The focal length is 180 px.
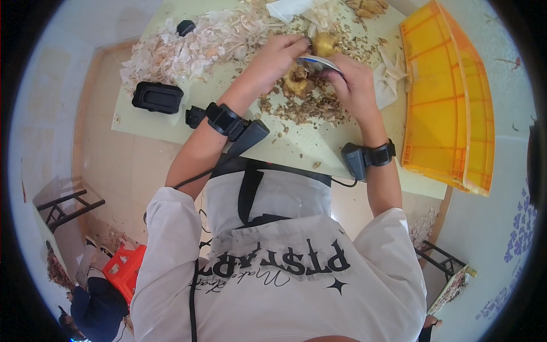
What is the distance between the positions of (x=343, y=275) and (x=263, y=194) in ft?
0.873

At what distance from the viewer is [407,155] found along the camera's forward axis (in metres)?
0.321

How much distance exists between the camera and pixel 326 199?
0.455 m

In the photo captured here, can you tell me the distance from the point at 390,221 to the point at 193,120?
402 mm

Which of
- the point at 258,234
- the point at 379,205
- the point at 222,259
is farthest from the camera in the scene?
the point at 258,234

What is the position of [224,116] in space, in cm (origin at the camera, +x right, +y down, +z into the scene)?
(-6.8, -6.4, 22.2)

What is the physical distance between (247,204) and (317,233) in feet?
0.562

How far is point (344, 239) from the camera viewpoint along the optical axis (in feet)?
0.867

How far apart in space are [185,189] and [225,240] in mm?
184

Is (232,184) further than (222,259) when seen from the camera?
Yes

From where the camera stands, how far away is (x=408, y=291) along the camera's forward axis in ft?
0.437

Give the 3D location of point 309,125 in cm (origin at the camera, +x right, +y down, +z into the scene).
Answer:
(6.2, -7.0, 30.7)

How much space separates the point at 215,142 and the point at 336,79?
0.190 metres

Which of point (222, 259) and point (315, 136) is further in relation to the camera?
point (315, 136)

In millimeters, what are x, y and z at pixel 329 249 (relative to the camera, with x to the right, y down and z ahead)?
(98, 152, 280)

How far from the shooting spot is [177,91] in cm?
26.2

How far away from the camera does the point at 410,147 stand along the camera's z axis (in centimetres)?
31.3

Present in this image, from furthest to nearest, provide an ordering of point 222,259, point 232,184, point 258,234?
point 232,184 > point 258,234 > point 222,259

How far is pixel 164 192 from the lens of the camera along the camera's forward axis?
24.2 centimetres

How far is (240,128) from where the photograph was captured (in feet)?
0.830

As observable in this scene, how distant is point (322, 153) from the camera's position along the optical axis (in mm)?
315

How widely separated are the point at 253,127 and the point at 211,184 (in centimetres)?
27.4
